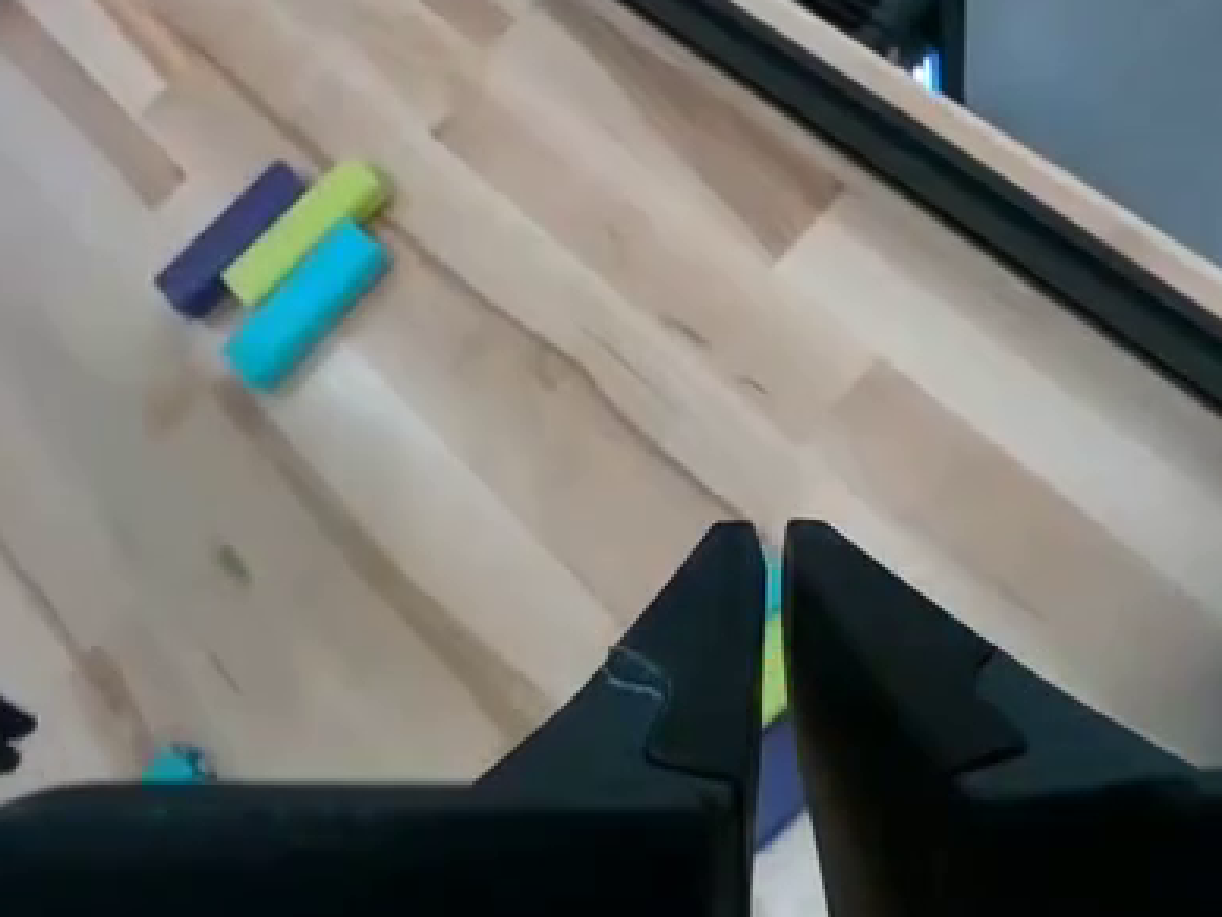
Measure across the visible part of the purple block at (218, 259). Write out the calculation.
True size ~ 7.4 cm
Opposite edges: (175, 303), (300, 178)
Apparent size = sqrt((300 - 175)**2 + (303 - 178)**2) = 177 px
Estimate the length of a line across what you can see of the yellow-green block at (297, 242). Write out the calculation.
True size ~ 7.7 cm
Opposite edges: (238, 298), (374, 172)
Apparent size = sqrt((374 - 238)**2 + (298 - 172)**2) = 185 px
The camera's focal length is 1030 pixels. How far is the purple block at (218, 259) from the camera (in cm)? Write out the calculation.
Depth = focal length * true size / apparent size = 1030 * 7.4 / 177 = 43.1 cm
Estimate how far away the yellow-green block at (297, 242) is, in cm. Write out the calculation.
Depth = focal length * true size / apparent size = 1030 * 7.7 / 185 = 42.9 cm
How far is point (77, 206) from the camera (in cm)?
48.3
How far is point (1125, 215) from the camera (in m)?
0.356
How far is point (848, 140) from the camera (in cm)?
38.1
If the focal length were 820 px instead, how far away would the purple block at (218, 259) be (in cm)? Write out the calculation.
Depth = focal length * true size / apparent size = 820 * 7.4 / 177 = 34.3 cm
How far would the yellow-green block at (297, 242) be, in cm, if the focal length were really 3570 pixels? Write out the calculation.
Depth = focal length * true size / apparent size = 3570 * 7.7 / 185 = 148.6 cm
